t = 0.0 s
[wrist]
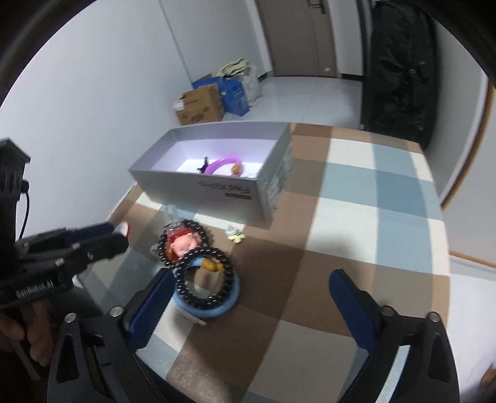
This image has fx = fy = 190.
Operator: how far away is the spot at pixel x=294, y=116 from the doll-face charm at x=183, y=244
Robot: Approx. 1285 mm
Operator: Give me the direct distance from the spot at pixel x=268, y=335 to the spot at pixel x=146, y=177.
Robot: Approx. 202 mm
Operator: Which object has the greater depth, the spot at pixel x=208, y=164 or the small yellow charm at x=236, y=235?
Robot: The spot at pixel x=208, y=164
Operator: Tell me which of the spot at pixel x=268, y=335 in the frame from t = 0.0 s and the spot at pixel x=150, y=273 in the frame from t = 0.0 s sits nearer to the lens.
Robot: The spot at pixel x=268, y=335 in the frame from t = 0.0 s
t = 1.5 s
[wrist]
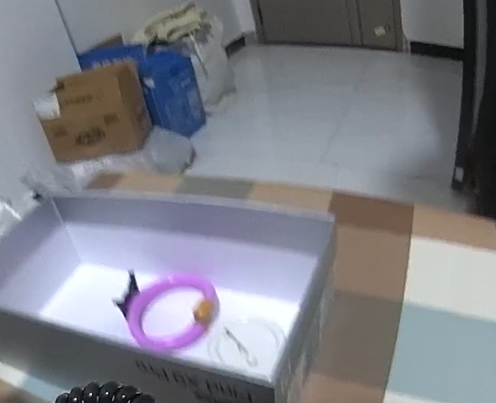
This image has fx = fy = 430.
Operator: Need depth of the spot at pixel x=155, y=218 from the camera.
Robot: Approx. 240 mm
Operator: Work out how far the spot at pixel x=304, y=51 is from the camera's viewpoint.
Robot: Approx. 2321 mm
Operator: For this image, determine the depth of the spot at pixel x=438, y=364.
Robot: Approx. 193 mm
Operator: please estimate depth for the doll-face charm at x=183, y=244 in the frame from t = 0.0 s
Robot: Approx. 161 mm
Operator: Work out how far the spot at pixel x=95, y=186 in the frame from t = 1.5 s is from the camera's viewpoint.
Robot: Approx. 386 mm
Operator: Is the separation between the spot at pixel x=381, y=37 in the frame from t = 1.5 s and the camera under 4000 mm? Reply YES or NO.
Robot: YES
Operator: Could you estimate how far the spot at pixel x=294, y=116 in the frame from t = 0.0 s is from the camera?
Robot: Approx. 1172 mm
